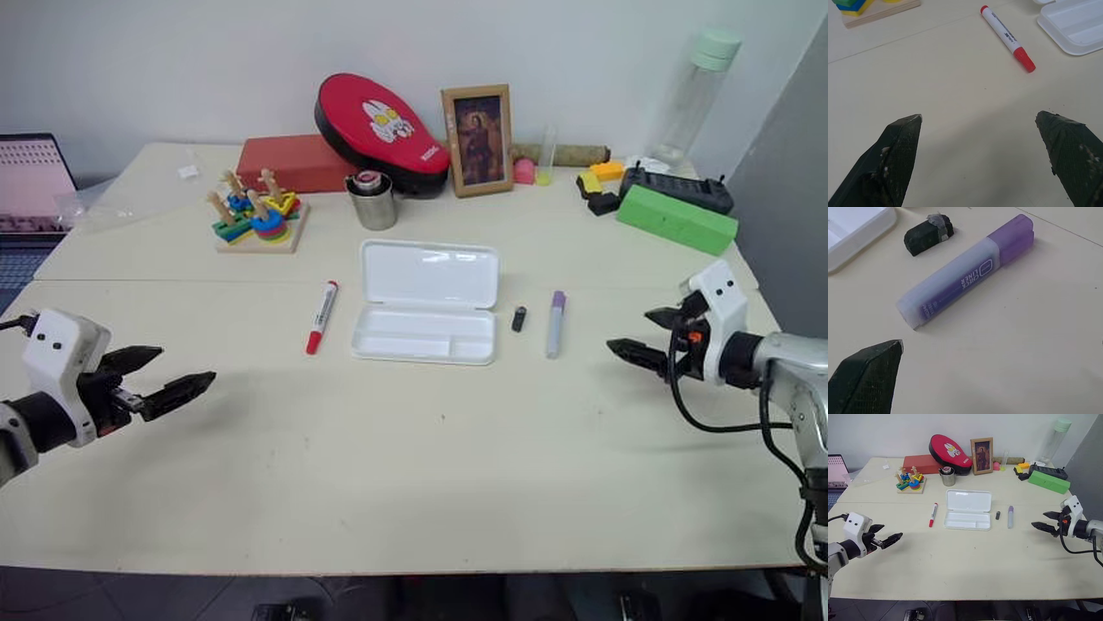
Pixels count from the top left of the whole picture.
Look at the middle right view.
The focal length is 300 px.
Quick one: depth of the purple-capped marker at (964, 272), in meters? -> 0.198 meters
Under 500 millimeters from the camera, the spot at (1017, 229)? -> yes
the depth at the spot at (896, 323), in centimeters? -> 20.6 centimeters
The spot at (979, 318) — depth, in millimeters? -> 203 millimeters
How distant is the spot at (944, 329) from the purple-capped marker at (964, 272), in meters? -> 0.041 meters
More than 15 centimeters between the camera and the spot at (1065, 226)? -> yes
